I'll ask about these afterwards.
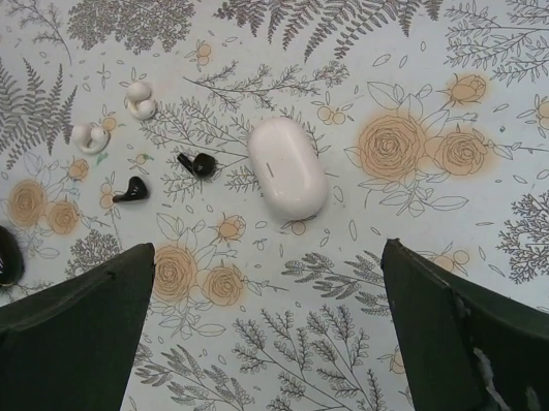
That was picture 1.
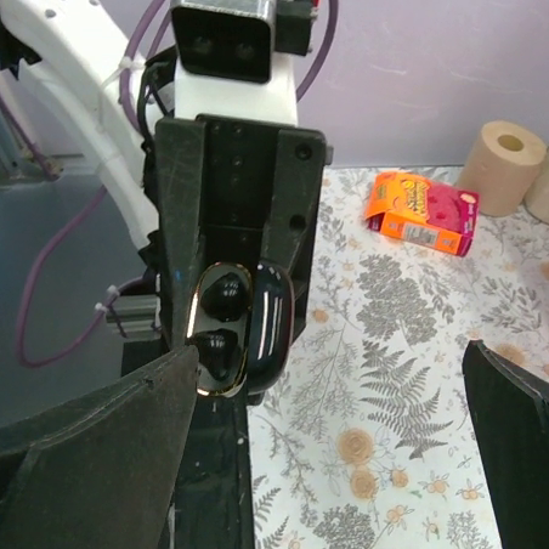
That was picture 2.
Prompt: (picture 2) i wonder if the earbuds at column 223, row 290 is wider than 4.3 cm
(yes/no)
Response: no

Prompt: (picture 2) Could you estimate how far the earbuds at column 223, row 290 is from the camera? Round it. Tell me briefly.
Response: Roughly 18 cm from the viewpoint.

